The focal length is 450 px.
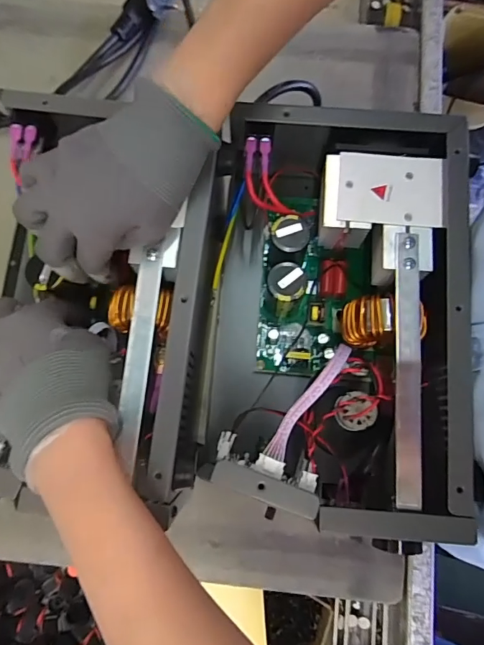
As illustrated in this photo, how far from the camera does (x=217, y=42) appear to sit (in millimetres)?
260

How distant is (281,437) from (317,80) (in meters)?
0.421

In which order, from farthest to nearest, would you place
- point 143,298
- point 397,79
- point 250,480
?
point 397,79 > point 143,298 > point 250,480

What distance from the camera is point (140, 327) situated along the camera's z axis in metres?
0.292

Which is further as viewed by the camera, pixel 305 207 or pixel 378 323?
pixel 305 207

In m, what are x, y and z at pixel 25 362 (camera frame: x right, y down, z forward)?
(-0.124, 0.023, 0.251)

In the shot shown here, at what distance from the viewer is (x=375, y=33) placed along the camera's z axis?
51.9 centimetres

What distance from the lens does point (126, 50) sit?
497mm

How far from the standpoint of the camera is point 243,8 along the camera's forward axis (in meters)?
0.266

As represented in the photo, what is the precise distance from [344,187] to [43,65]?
15.94 inches

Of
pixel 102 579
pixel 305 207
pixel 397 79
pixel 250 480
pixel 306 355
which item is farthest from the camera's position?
pixel 397 79

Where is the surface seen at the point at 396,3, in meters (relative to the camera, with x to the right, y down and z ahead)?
(0.185, -0.383, 0.555)

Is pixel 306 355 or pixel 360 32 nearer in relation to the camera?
pixel 306 355

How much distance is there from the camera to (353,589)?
1.274 feet

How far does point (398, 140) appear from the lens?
1.041 feet

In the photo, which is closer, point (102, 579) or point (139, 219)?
point (102, 579)

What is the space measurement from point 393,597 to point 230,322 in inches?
11.15

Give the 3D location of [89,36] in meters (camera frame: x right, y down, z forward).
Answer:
(-0.173, -0.323, 0.511)

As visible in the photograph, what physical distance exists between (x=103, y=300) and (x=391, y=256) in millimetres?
219

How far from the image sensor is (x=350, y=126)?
31.3 cm

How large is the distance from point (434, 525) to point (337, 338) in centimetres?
15.0

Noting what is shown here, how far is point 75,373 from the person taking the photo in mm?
248

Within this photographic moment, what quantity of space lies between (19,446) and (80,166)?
0.159 m
